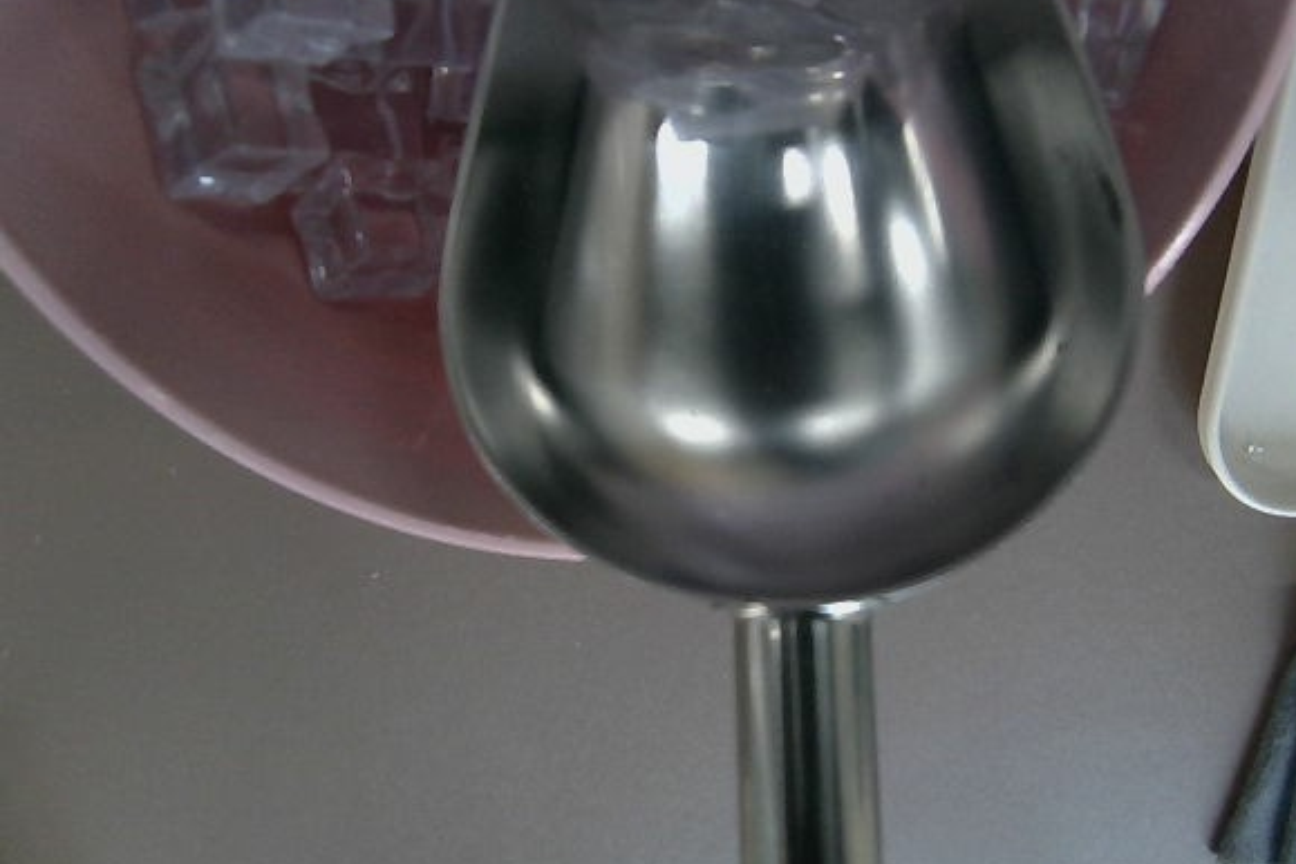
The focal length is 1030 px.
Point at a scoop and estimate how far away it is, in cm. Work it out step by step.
Position in the image: (777, 361)
Edges: (502, 481), (1100, 427)
Apparent size = sqrt((1100 - 502)^2 + (481 - 427)^2) = 600 px
Actual size ≈ 7.4 cm
Depth = focal length * actual size / apparent size = 1030 * 7.4 / 600 = 12.7 cm
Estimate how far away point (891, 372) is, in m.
0.119
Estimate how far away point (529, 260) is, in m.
0.128
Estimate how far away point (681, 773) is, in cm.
31.9
